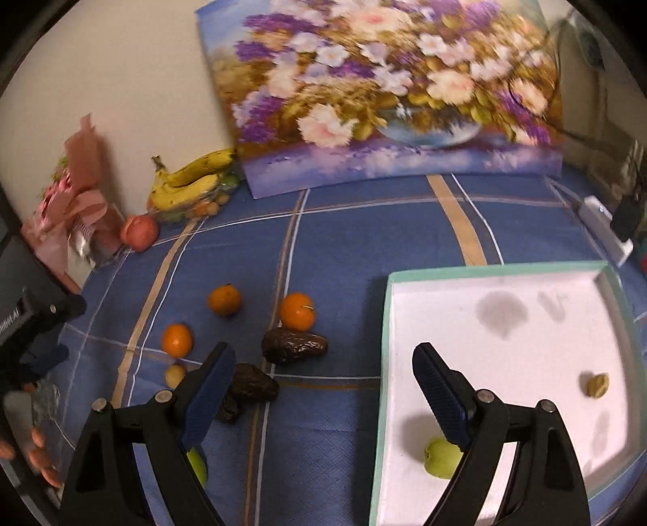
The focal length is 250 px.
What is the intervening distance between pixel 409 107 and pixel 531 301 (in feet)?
0.974

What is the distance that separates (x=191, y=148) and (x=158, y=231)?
0.613 feet

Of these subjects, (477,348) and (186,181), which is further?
(186,181)

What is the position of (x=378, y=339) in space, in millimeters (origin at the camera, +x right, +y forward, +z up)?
(49, 206, -53)

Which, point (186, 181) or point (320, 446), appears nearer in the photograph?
point (320, 446)

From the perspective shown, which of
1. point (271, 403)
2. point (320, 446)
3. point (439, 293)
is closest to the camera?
point (320, 446)

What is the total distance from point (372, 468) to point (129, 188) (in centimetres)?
73.2

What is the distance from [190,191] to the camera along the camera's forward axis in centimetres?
38.0

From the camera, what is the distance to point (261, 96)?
0.952 feet

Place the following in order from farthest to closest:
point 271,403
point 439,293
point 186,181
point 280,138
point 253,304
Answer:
point 186,181 → point 280,138 → point 253,304 → point 439,293 → point 271,403

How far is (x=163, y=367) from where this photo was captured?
0.770 feet

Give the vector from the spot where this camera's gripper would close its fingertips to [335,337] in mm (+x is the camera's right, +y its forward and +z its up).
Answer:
(10, 88, -17)

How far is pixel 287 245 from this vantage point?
0.999ft

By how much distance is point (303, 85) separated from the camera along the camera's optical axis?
10.91 inches

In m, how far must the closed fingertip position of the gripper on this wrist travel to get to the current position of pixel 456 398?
0.076

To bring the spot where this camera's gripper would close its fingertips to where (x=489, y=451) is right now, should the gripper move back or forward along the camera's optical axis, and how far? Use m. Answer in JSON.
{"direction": "back", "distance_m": 0.086}

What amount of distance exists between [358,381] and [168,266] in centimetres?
34.3

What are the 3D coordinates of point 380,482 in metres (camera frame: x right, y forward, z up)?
(0.038, 0.116, -0.132)

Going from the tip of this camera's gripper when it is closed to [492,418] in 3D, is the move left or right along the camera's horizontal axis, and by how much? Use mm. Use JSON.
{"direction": "right", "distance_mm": 52}

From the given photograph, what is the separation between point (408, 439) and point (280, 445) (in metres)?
0.101

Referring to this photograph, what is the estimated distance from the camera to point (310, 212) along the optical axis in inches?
13.30

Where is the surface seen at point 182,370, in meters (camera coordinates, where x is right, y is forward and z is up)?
(-0.146, 0.217, -0.096)

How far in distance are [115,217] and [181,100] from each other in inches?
12.30

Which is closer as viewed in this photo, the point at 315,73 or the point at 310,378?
the point at 310,378

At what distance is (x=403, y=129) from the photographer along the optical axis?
302 mm

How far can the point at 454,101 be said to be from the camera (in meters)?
0.255

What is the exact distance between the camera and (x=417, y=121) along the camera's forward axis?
289mm
